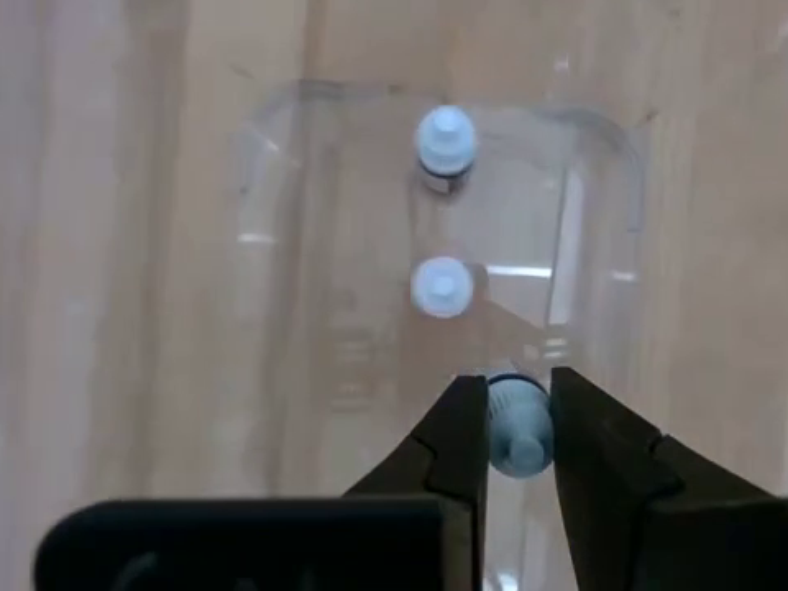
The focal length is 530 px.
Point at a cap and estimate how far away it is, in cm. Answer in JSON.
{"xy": [442, 281], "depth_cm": 14.9}
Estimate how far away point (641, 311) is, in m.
0.189
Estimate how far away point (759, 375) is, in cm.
19.1
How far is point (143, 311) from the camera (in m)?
0.182
